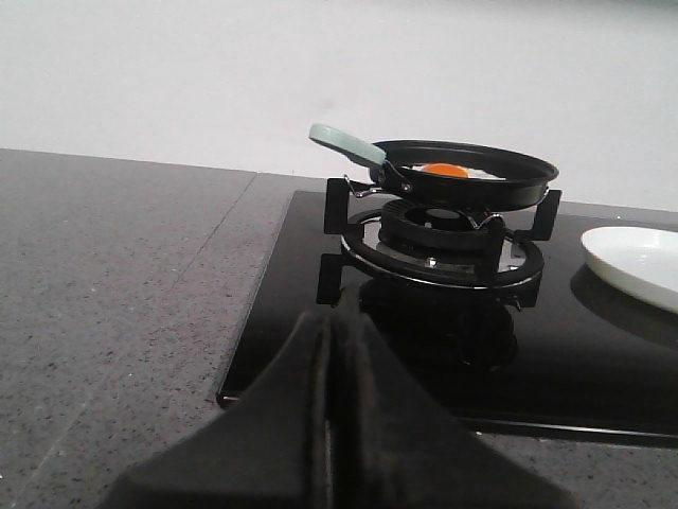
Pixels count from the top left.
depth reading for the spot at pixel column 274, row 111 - 70.0 cm.
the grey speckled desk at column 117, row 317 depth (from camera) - 32.2 cm.
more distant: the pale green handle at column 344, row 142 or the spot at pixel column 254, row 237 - The spot at pixel column 254, row 237.
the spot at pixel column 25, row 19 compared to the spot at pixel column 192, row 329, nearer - The spot at pixel column 192, row 329.
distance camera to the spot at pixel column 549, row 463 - 23.6 cm.
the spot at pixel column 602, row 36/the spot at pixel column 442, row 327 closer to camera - The spot at pixel column 442, row 327.
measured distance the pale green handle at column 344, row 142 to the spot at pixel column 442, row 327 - 13.8 cm.
